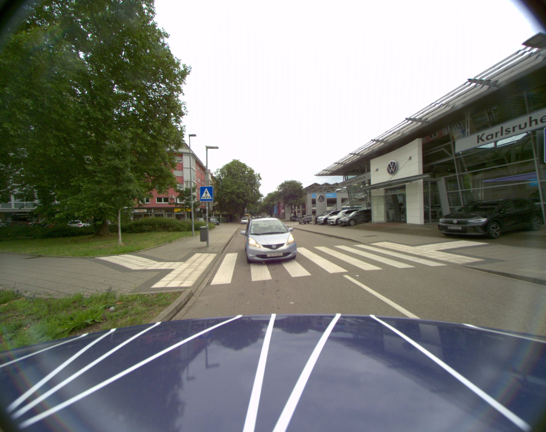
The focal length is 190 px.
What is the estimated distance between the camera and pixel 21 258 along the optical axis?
8.88 meters

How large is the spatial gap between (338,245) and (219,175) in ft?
152

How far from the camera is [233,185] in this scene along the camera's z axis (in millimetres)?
46110

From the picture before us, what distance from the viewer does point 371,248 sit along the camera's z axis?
894cm

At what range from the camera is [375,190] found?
18.1 meters

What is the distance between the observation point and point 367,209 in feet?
76.7

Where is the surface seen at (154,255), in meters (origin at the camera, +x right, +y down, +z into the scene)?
(-5.25, 1.64, 8.45)

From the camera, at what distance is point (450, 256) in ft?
21.8

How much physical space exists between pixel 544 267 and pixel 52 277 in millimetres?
13557

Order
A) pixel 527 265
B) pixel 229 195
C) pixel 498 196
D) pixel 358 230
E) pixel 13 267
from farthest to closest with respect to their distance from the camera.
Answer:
pixel 229 195
pixel 498 196
pixel 358 230
pixel 13 267
pixel 527 265

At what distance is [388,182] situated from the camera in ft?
45.9

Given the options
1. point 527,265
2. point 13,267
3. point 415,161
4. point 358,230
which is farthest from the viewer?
point 358,230

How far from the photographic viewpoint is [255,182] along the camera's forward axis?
54133 mm

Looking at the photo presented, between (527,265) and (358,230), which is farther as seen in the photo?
(358,230)

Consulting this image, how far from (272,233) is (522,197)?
3443 cm

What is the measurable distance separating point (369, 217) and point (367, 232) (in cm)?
611

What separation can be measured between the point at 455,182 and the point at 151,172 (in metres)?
24.3

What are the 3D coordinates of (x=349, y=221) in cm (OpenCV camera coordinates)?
(766, 34, 1938)

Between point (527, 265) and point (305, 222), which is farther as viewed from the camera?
point (305, 222)

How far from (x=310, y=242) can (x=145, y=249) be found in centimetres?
879

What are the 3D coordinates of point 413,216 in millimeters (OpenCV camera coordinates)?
(10376, -97, 14233)

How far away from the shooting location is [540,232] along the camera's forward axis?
29.4 feet

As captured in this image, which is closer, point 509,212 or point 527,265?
point 527,265
